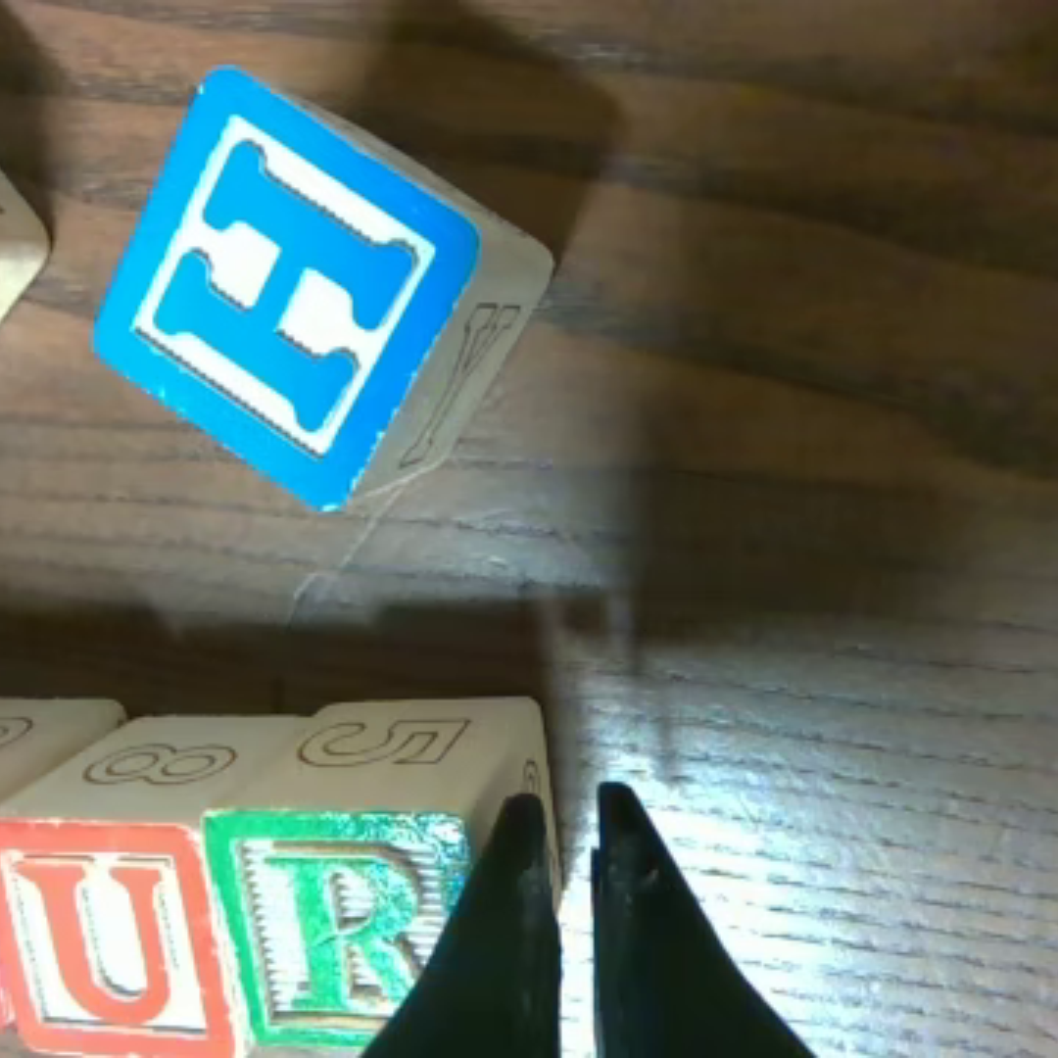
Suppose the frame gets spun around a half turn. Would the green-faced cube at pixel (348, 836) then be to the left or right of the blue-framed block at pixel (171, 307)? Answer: Left
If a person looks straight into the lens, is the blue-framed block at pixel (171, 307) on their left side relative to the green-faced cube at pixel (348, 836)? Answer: No
